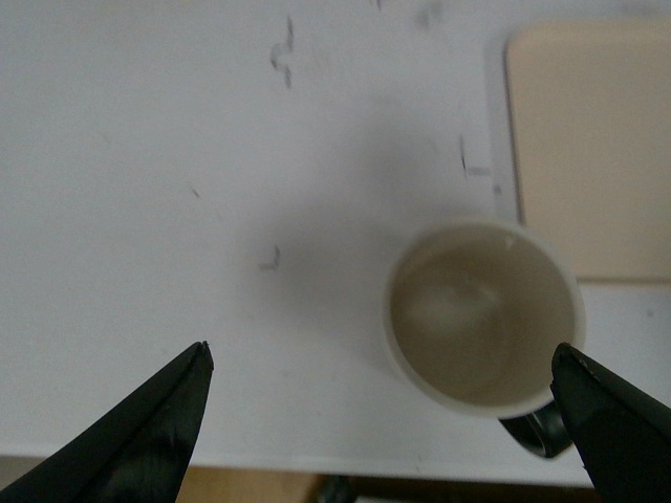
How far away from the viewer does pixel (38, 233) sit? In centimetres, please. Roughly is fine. Its depth is about 31 centimetres.
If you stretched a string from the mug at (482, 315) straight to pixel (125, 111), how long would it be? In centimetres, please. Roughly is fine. The distance is about 32 centimetres.
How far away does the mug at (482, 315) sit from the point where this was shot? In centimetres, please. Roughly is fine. About 27 centimetres.
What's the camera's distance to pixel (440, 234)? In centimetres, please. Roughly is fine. Approximately 21 centimetres.
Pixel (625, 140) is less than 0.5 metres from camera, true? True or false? true
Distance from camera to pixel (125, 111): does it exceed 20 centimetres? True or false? true
